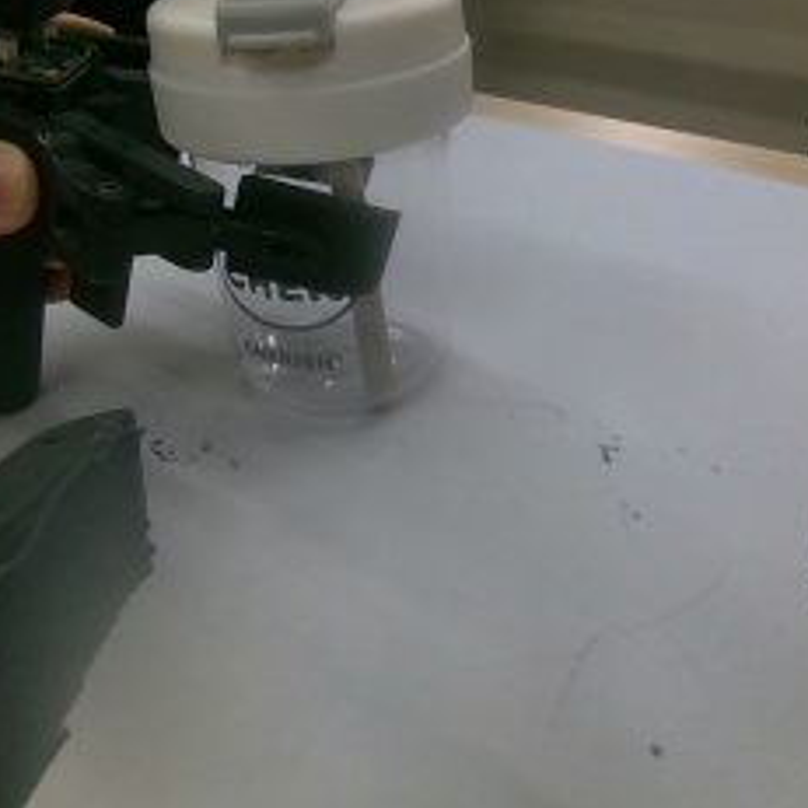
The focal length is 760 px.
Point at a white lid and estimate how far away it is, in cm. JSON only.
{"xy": [351, 99], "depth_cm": 16.7}
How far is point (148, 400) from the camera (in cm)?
24.7
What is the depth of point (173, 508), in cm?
20.6
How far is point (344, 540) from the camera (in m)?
0.195
